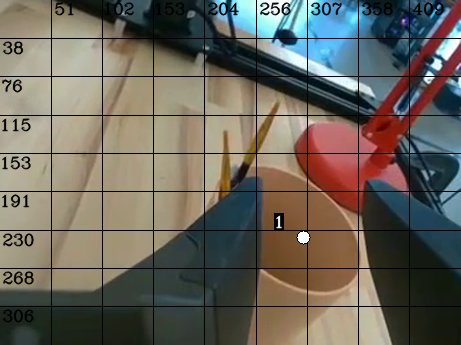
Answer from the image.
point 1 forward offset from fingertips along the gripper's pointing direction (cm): 11
